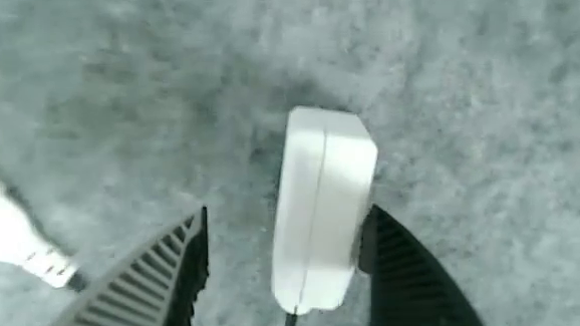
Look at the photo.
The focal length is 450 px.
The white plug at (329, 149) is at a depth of 11.4 centimetres.
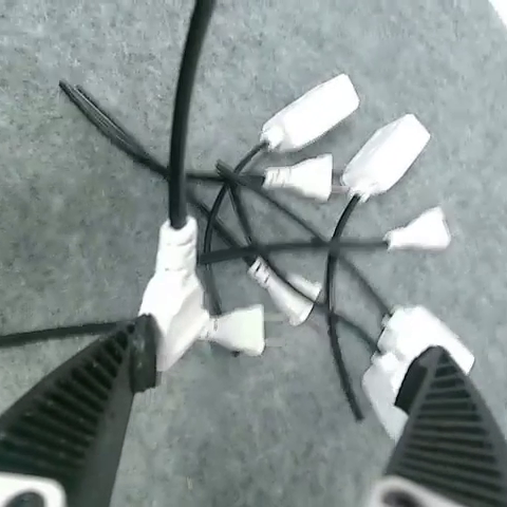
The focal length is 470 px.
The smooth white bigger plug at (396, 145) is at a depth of 27.4 centimetres.
